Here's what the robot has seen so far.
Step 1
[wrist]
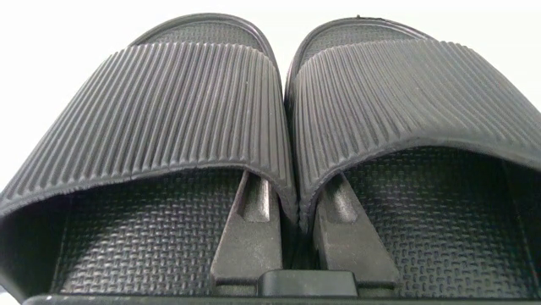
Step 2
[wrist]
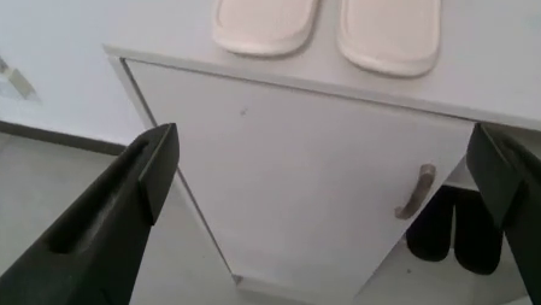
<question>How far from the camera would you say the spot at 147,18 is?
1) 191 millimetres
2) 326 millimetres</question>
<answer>2</answer>
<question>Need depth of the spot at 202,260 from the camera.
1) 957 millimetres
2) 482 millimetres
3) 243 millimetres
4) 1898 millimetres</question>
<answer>1</answer>
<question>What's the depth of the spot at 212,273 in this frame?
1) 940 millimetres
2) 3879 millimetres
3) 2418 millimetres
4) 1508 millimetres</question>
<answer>1</answer>
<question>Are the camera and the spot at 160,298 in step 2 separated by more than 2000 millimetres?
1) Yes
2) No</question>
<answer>2</answer>
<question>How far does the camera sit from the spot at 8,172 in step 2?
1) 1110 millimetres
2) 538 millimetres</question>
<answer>1</answer>
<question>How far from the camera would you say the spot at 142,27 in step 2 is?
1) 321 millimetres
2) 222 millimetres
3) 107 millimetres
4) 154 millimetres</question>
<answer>1</answer>
